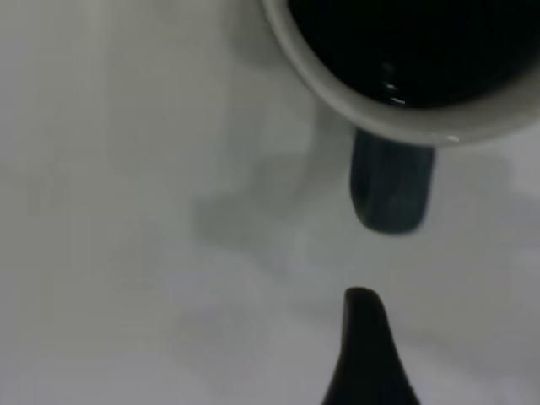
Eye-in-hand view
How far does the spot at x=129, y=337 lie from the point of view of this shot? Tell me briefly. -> Close to 28.2 centimeters.
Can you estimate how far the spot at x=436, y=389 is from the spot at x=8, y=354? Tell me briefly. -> About 23.7 centimeters.
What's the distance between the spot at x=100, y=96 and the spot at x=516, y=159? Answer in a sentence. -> That's roughly 18.5 centimeters.
